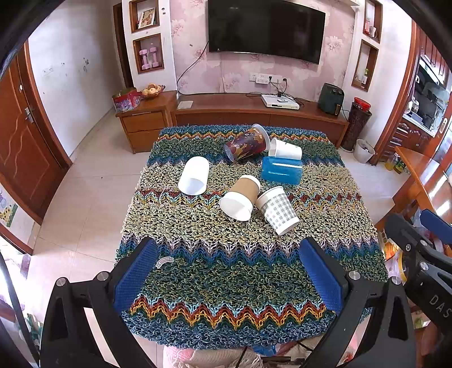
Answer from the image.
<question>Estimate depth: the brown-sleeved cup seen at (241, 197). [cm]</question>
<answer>33.1 cm from the camera.</answer>
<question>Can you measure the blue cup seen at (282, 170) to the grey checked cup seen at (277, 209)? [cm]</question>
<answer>It's about 12.4 cm.</answer>
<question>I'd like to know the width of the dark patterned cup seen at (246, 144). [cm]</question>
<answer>About 6.7 cm across.</answer>
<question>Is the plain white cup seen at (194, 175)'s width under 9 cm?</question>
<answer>yes</answer>
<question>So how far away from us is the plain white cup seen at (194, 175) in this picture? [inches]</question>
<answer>Around 15.1 in.</answer>
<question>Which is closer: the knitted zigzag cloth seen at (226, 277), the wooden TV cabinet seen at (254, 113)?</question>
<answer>I'd say the knitted zigzag cloth.</answer>
